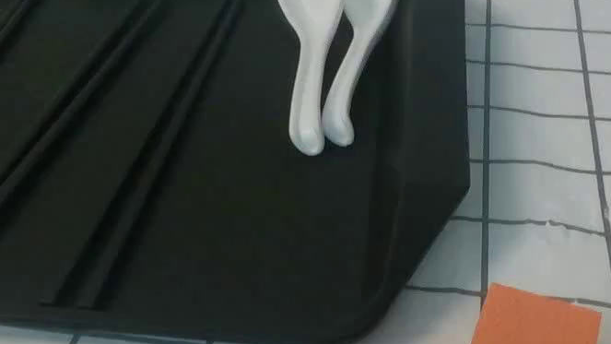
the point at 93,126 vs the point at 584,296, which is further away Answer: The point at 93,126
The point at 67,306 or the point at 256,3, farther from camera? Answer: The point at 256,3
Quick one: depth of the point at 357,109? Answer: 41.1 cm
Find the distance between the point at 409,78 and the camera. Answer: 36.6 cm
